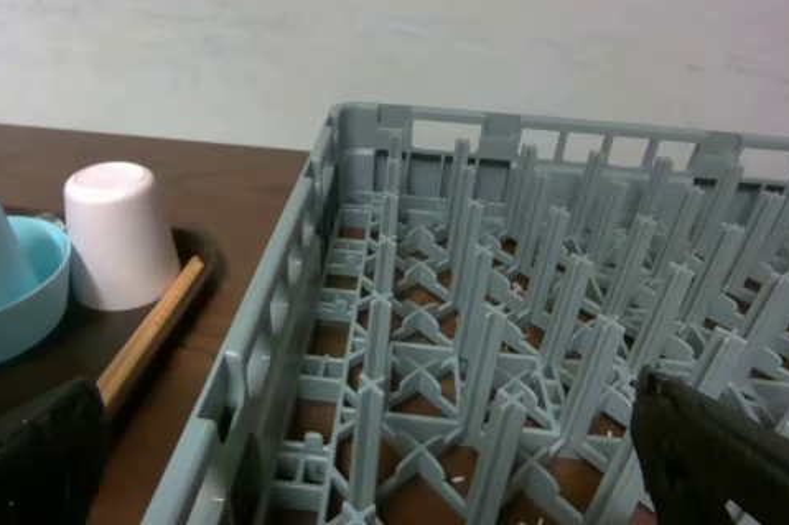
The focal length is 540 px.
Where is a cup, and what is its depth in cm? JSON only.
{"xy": [126, 260], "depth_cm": 34.6}
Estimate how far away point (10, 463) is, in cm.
7.2
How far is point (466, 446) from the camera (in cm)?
27.4
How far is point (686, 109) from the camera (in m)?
0.545
